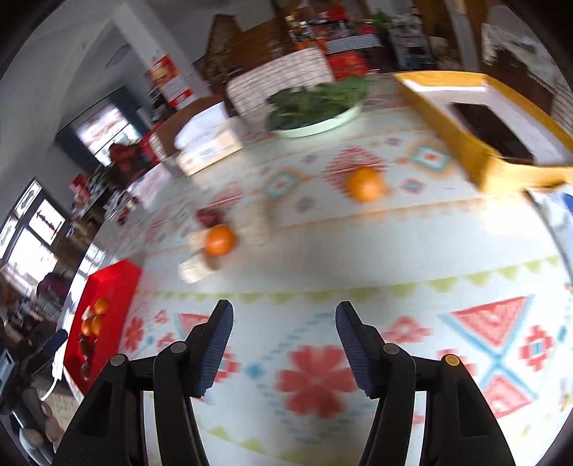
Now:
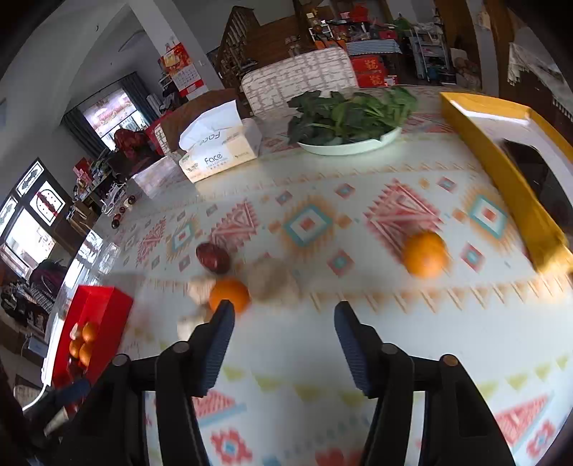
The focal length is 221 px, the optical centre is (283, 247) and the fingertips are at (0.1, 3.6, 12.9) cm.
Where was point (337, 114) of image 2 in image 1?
[303, 103]
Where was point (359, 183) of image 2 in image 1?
[321, 152]
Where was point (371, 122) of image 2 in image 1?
[329, 105]
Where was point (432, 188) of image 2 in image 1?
[380, 145]
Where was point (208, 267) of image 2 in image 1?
[205, 225]
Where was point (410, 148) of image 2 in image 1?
[367, 122]
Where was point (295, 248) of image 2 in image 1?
[271, 201]
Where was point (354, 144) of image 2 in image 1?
[316, 125]
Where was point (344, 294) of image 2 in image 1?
[307, 222]
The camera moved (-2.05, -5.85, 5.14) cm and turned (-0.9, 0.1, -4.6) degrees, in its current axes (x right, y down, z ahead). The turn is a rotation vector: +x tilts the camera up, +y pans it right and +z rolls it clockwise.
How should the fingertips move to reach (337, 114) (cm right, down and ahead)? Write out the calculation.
Match in image 1: (303, 103)
Lens distortion: too large to triangulate
Depth ≈ 23.8 cm
Right of the camera ≈ 6.9 cm
Down from the camera ≈ -17.0 cm
From the fingertips = (right, down, depth) − fingertips = (6.9, -17.0, 23.8) − (0.1, 3.6, 12.9) = (6.8, -20.6, 10.9) cm
Between the fingers? no
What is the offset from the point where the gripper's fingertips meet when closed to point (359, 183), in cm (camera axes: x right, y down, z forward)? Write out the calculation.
Match in image 1: (321, 152)
Lens distortion: too large to triangulate
Depth ≈ 22.0 cm
Right of the camera ≈ 8.2 cm
Down from the camera ≈ -6.9 cm
From the fingertips = (right, down, depth) − fingertips = (8.2, -6.9, 22.0) − (0.1, 3.6, 12.9) = (8.1, -10.5, 9.1) cm
Between the fingers? no
